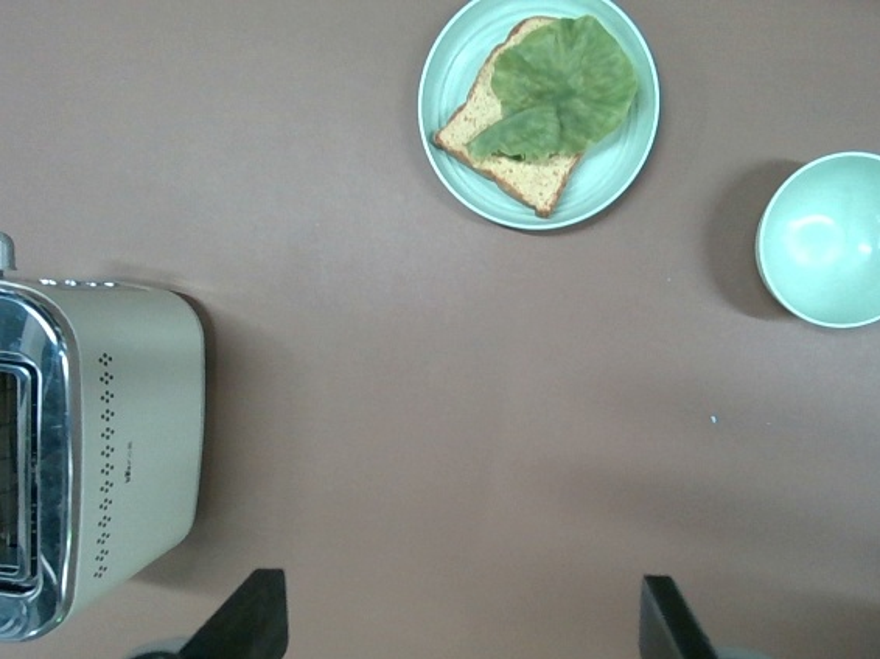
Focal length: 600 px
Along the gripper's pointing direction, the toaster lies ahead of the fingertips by two hundred eighty-five millimetres.
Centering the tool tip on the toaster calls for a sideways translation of two hundred seventy-four millimetres to the left.
